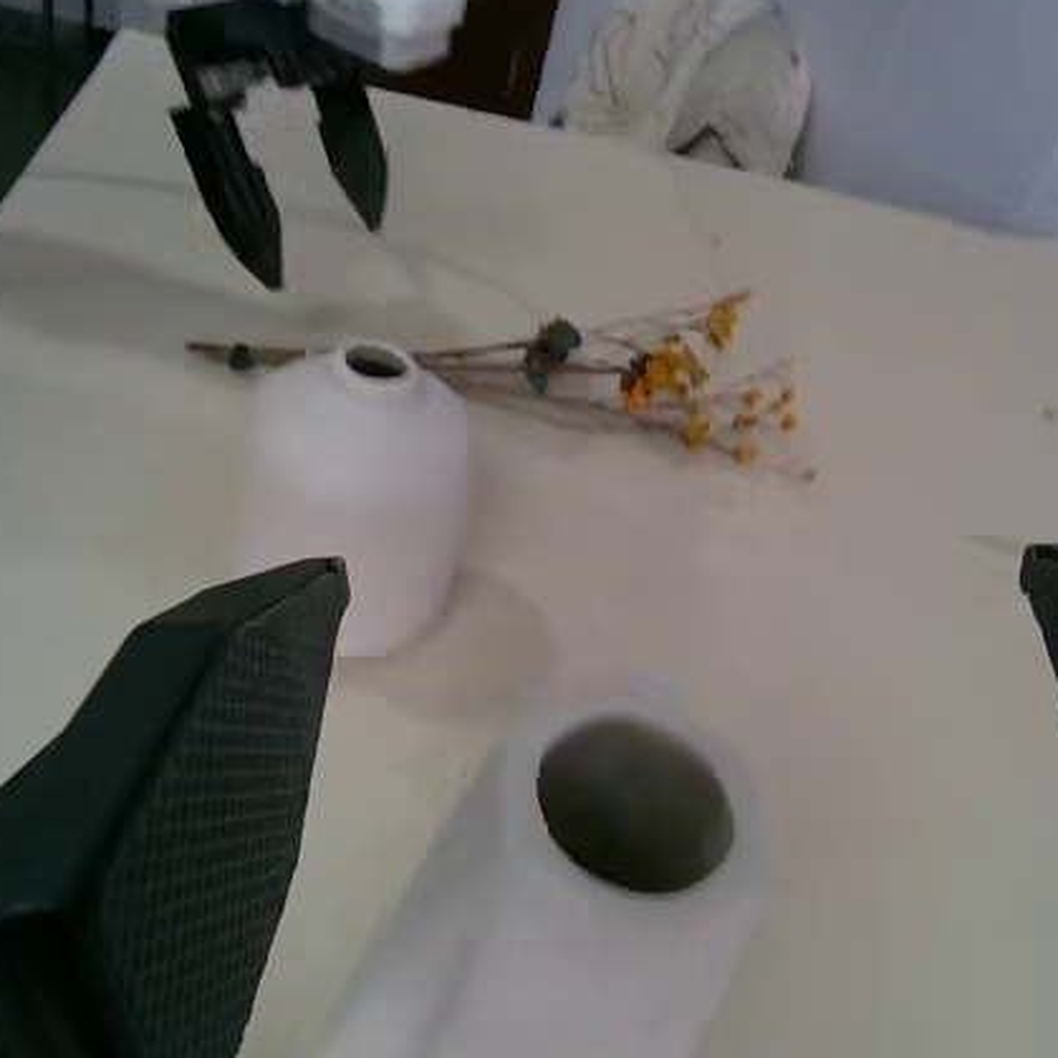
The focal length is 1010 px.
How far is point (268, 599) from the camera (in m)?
0.08
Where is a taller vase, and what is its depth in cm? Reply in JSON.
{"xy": [582, 902], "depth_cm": 13.3}
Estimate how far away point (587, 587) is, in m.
0.38
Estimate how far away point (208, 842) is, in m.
0.07
